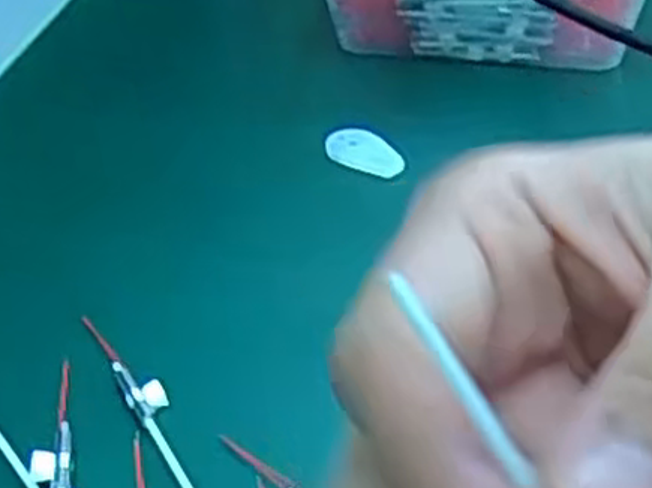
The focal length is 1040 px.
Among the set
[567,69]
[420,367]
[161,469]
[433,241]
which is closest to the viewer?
[420,367]

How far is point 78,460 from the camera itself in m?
0.29

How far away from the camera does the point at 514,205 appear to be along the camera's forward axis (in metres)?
0.15

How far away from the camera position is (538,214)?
0.15 meters

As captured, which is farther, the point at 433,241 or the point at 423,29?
the point at 423,29

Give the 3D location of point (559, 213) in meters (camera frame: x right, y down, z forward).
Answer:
(0.034, -0.005, 0.151)

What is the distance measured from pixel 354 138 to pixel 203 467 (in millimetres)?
180

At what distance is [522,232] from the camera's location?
0.487 feet

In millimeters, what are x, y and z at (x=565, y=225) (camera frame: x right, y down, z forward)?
(35, -3, 150)

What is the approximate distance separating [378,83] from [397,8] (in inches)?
1.57

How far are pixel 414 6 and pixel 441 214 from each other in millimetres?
356

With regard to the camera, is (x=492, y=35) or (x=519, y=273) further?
(x=492, y=35)

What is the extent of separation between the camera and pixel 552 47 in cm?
48.4

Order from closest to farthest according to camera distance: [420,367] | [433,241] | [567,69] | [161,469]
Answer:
1. [420,367]
2. [433,241]
3. [161,469]
4. [567,69]

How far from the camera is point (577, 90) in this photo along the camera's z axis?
0.49 metres

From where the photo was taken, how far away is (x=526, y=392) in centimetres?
15.5

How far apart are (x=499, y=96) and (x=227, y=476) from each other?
11.07 inches

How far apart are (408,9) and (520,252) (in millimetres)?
359

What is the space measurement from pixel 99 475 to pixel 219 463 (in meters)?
0.03

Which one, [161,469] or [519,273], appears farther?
[161,469]

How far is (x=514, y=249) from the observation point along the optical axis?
0.15 m

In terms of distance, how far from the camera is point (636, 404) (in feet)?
0.37

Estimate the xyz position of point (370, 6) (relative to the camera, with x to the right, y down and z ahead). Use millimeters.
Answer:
(22, -115, 509)
